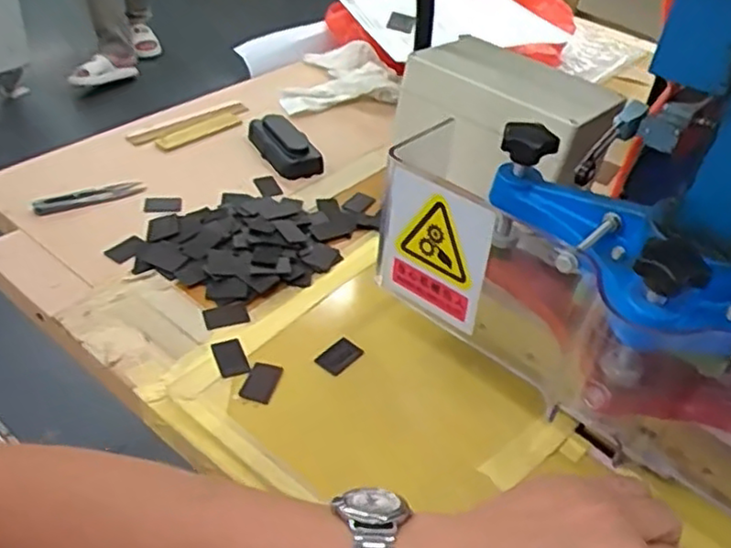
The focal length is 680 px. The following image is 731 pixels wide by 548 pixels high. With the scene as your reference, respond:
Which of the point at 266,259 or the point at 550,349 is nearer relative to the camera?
the point at 550,349

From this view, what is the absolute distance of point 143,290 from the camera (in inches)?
22.15

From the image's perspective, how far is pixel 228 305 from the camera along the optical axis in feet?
1.818

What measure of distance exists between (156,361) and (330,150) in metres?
0.373

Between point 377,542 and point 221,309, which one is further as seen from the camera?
point 221,309

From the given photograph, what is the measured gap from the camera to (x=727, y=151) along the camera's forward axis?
13.49 inches

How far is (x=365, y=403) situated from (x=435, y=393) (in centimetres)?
5.5

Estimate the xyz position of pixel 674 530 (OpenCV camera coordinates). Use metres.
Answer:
(0.170, 0.140, 0.373)

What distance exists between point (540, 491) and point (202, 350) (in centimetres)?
27.0

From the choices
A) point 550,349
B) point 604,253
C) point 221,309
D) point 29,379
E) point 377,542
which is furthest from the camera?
point 29,379

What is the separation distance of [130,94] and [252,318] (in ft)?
6.856

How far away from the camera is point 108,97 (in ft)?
7.829

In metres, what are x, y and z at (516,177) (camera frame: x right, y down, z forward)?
(0.101, -0.065, 0.458)

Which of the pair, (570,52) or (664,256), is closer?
(664,256)

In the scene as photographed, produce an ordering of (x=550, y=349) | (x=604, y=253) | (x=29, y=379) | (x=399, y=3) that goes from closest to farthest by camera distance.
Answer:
(x=604, y=253), (x=550, y=349), (x=399, y=3), (x=29, y=379)

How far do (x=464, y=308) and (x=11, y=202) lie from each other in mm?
444

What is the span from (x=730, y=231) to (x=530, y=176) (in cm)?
13.6

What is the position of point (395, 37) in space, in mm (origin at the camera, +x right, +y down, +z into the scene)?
(43, -345, 993)

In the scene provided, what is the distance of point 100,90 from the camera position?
2.329 m

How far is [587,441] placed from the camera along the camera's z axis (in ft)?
1.588

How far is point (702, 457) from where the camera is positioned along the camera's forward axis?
0.443 meters

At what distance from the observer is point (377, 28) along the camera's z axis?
98.6 cm

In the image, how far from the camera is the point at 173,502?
34.5 centimetres
